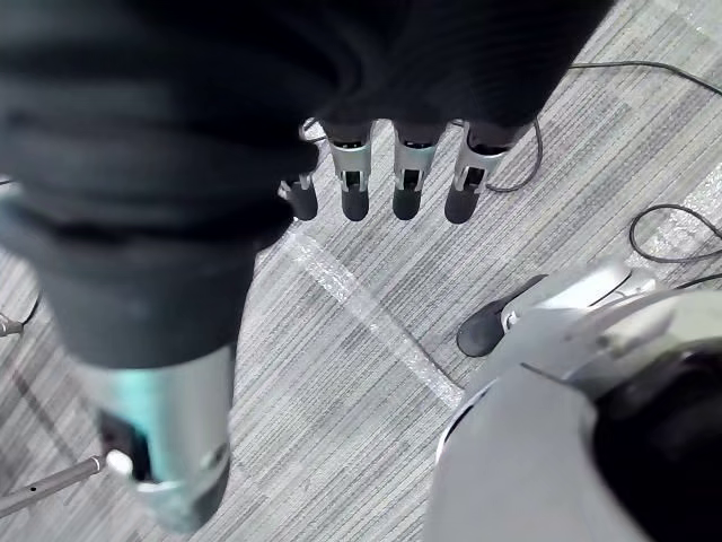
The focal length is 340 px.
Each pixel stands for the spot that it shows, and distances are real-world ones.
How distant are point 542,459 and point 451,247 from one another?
0.545m

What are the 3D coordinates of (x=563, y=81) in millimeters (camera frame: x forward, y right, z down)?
(567, 352, -338)

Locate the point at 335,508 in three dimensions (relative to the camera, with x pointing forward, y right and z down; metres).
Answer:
(0.648, -0.030, 0.422)

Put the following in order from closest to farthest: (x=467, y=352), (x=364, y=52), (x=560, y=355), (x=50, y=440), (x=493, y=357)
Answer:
1. (x=364, y=52)
2. (x=560, y=355)
3. (x=493, y=357)
4. (x=467, y=352)
5. (x=50, y=440)

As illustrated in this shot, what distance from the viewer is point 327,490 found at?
652 millimetres

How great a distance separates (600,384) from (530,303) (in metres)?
0.150

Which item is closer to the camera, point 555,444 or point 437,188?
point 555,444

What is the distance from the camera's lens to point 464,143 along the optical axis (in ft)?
0.429

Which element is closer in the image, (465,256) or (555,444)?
(555,444)

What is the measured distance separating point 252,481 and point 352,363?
0.324m

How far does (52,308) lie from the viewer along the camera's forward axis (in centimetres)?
5.7

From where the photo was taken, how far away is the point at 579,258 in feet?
1.827

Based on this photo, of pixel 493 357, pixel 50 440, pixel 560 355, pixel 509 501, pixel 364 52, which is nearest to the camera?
pixel 364 52

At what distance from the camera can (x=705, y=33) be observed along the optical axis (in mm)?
513

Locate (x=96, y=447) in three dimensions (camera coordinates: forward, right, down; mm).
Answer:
(770, -575, 367)

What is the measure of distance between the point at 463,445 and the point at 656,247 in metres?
0.611

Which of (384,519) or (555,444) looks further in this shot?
(384,519)

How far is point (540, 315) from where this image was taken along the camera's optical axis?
0.194 meters

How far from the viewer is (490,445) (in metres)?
0.107

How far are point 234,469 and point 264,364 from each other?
0.227 metres

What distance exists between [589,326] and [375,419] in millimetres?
551

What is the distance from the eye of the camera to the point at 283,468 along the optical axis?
67.5cm

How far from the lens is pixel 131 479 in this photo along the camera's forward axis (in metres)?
0.069
